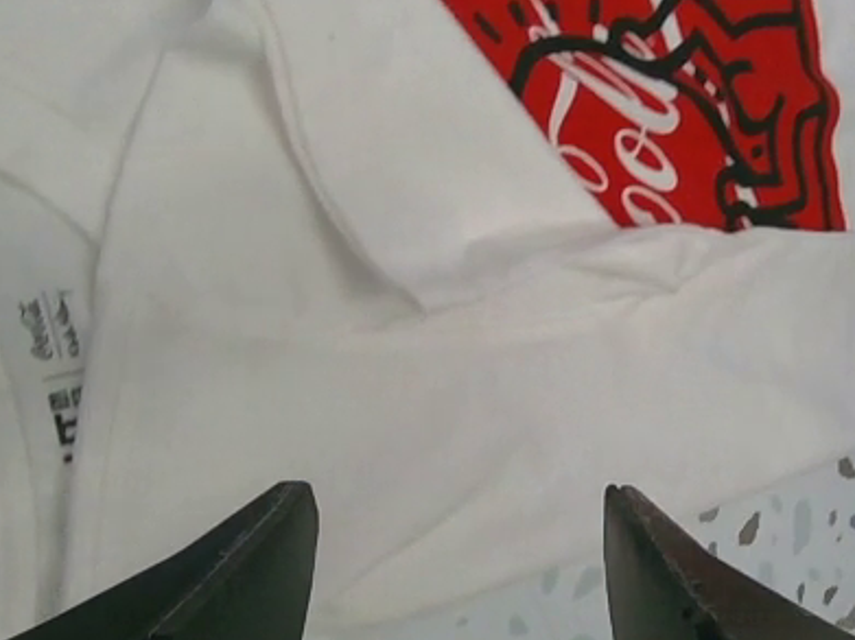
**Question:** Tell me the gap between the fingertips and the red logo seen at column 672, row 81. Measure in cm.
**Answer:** 28.0 centimeters

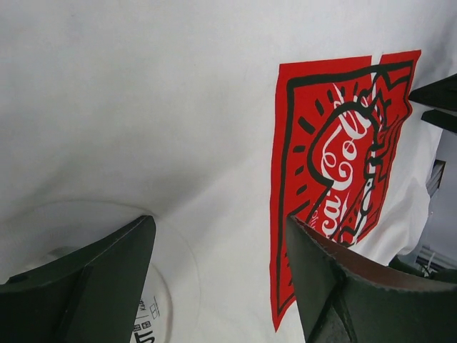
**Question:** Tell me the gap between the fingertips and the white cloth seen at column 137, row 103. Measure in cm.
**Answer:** 7.0 centimeters

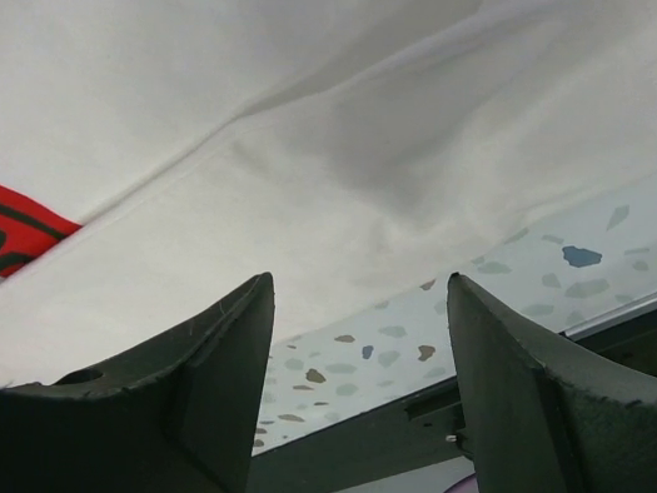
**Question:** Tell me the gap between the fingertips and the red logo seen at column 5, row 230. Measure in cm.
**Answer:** 15.9 centimeters

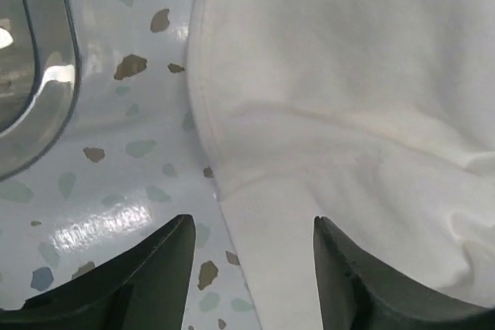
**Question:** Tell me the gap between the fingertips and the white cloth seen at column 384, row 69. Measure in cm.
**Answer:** 14.3 centimeters

